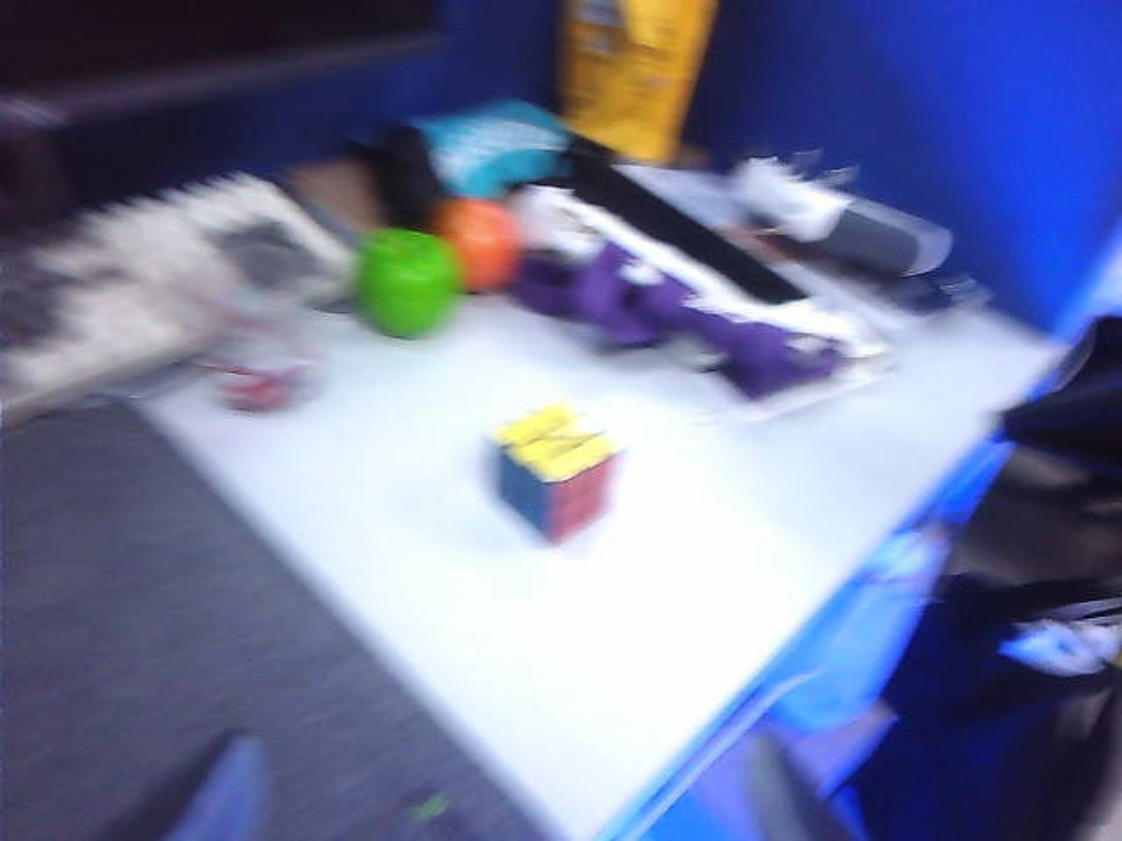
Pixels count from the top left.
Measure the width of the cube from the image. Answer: 8.3 cm
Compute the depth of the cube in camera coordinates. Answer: 46.5 cm
